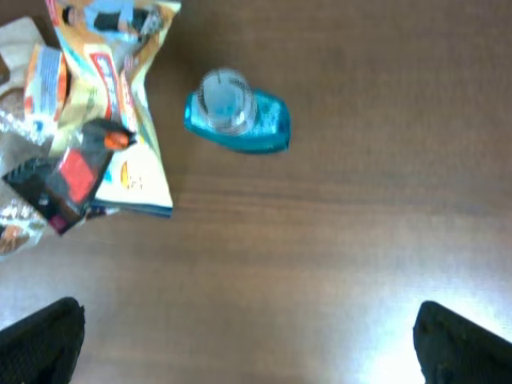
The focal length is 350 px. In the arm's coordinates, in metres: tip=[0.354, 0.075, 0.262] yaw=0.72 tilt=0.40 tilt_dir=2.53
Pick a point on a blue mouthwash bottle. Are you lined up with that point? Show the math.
Blue mouthwash bottle: pixel (237, 116)
Where the gripper would land: (275, 215)
Error right in the picture ≈ -0.016 m
Error up in the picture ≈ 0.071 m
Picture right, in the arm's axes = (cos(yaw), sin(yaw)) = (cos(0.72), sin(0.72)) = (0.752, 0.659)
Picture up, in the arm's axes = (-sin(yaw), cos(yaw)) = (-0.659, 0.752)
Move = error right · picture right + error up · picture up = -0.016 · (0.752, 0.659) + 0.071 · (-0.659, 0.752) = (-0.059, 0.043) m
Target = tip + move = (0.354, 0.075) + (-0.059, 0.043) = (0.295, 0.118) m
Length of the move = √((-0.059)² + 0.043²) = 0.073 m
Lined up (within 0.02 m)? 0.073 ≥ 0.02, so no
